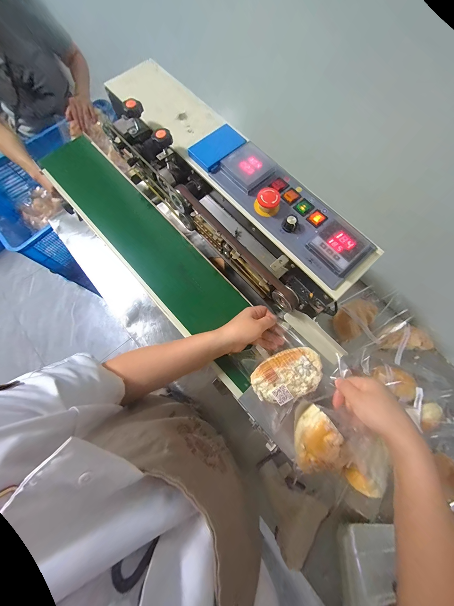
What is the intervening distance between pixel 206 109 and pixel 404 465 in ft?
2.199

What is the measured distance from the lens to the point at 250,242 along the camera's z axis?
419mm

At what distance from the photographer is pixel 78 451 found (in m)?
0.162

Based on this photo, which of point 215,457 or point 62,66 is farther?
point 62,66

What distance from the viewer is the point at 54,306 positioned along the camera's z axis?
53.61 inches

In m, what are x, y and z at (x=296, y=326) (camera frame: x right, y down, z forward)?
(0.132, 0.045, 0.421)

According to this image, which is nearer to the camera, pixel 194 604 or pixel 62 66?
pixel 194 604

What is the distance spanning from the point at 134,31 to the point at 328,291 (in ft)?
4.692

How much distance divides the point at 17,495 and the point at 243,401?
0.326 metres

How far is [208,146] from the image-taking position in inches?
17.24

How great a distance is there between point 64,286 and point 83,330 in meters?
0.284

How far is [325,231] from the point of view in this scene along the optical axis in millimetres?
376

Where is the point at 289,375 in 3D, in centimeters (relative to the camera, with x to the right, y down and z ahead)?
(10.4, 12.1, 37.3)

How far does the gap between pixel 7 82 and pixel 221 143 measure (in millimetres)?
981

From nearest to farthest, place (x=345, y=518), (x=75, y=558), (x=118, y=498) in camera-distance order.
(x=75, y=558) → (x=118, y=498) → (x=345, y=518)

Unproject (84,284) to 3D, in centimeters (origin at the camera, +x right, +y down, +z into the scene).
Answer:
(-62.7, -8.1, 97.7)

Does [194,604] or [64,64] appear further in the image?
[64,64]

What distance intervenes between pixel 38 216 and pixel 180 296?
73.2 cm

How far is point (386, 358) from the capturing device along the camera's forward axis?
57.6 centimetres

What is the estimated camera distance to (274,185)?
0.407m

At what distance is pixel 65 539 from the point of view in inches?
6.28

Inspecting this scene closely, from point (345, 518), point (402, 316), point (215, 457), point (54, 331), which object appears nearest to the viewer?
point (215, 457)

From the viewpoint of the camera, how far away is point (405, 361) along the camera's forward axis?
1.881ft
